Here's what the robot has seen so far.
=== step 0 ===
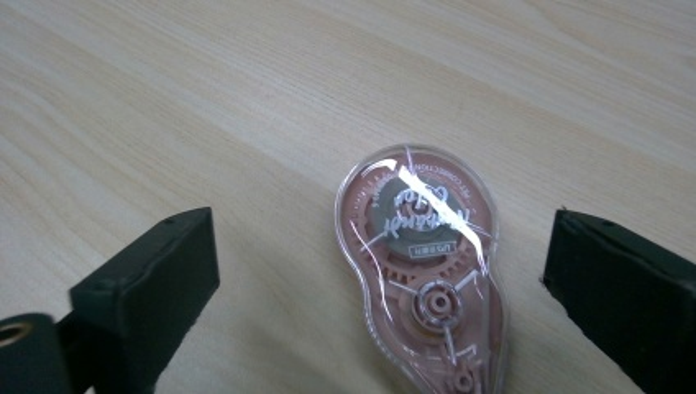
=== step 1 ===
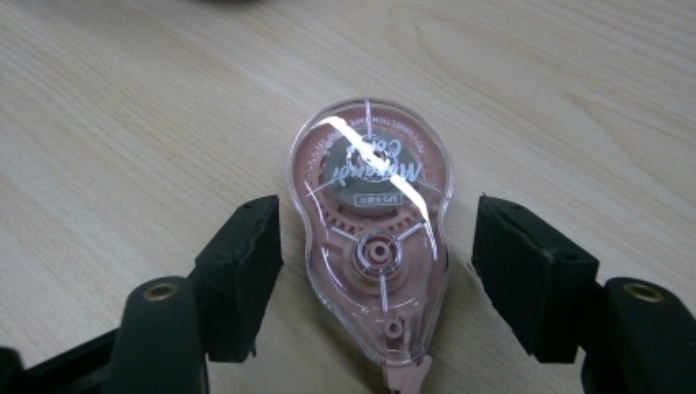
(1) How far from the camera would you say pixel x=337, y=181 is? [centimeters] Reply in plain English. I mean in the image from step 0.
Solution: Pixel x=337, y=181 is at a depth of 13.4 cm.
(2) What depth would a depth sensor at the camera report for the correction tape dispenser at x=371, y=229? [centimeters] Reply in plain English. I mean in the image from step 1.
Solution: The estimated depth of the correction tape dispenser at x=371, y=229 from the camera is 8.7 cm.
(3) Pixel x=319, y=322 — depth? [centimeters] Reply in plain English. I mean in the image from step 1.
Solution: The distance between the lens and pixel x=319, y=322 is 10.3 cm.
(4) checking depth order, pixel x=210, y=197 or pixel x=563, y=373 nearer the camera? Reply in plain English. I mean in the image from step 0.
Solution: In the comparison between pixel x=210, y=197 and pixel x=563, y=373, the closer to the camera is pixel x=563, y=373.
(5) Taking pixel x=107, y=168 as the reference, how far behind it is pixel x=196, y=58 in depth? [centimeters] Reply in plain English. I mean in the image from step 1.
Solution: The depth gap between pixel x=107, y=168 and the farther pixel x=196, y=58 is 2.3 cm.
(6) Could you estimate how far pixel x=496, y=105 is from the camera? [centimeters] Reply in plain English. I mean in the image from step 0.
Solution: The depth at pixel x=496, y=105 is 15.1 cm.
